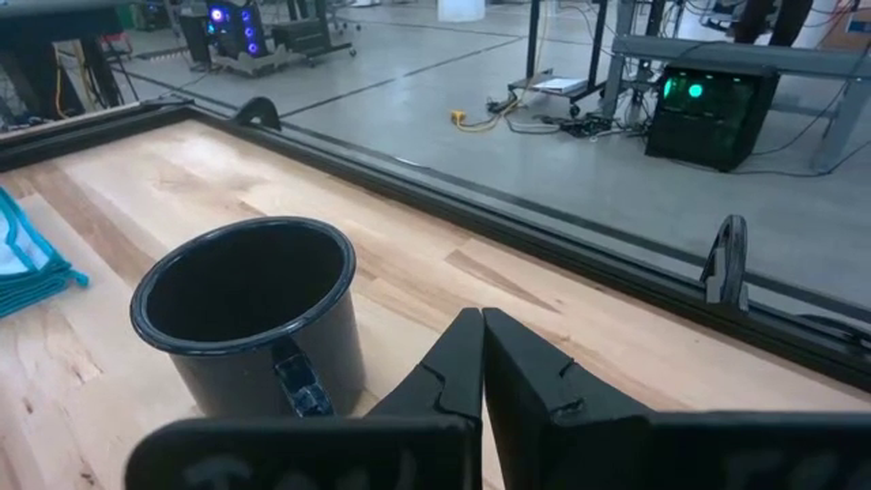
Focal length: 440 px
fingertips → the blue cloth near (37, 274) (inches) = 15.3
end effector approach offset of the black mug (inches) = 5.3
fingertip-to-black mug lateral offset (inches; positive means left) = 5.0
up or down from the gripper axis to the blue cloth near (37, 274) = down
